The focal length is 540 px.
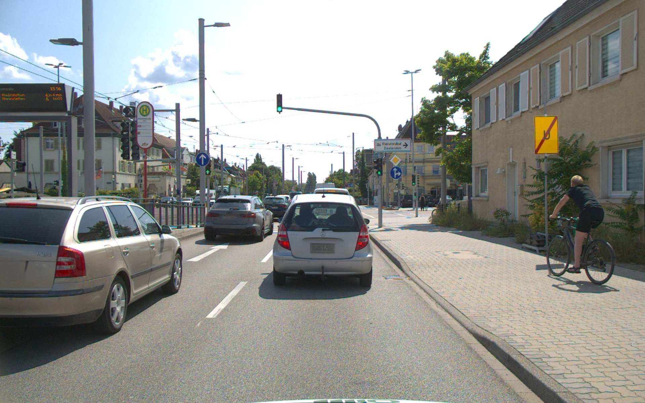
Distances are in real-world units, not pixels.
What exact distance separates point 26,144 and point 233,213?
74.0 metres

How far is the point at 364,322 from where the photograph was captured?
672cm

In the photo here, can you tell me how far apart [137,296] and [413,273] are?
6042 millimetres

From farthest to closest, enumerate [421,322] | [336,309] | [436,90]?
[436,90], [336,309], [421,322]

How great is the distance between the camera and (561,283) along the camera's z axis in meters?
9.05

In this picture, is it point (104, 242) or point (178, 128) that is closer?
point (104, 242)

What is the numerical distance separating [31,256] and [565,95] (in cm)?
1539

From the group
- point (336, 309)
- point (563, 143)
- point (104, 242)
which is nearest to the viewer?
point (104, 242)

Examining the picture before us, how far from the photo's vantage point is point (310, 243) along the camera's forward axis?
8872mm

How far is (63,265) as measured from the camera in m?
5.01

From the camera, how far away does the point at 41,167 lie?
63.6 metres

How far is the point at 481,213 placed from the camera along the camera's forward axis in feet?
78.9

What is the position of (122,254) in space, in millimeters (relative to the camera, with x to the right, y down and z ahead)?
(-2351, 617, 6205)

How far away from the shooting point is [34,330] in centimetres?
484

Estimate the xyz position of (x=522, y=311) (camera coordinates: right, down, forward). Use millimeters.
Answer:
(2567, 1427, 7158)

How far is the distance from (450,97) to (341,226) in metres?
21.8

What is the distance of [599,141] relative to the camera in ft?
47.2

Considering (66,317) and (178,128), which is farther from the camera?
(178,128)

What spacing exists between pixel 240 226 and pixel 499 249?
7.80 m

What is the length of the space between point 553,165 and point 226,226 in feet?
33.1

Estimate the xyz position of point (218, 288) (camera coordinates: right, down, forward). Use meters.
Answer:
(-1.82, 1.44, 9.06)

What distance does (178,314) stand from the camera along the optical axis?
7.01 meters

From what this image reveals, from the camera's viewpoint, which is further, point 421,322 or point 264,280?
point 264,280
